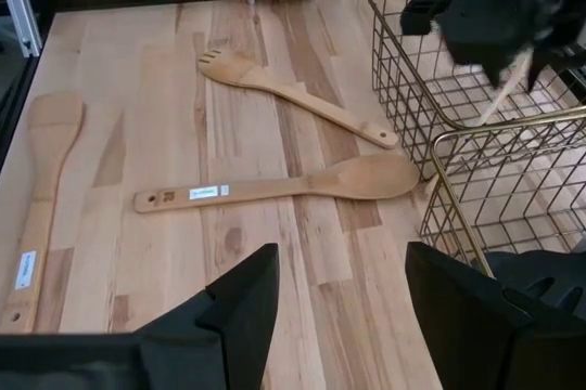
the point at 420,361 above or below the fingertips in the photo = below
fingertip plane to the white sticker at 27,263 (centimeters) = 18.8
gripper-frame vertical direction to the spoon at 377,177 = down
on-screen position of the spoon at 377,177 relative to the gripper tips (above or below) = above
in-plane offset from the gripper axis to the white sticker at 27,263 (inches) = left 11.1, then down 4.7
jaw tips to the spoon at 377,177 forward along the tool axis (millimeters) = 284
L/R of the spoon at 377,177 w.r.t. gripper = right
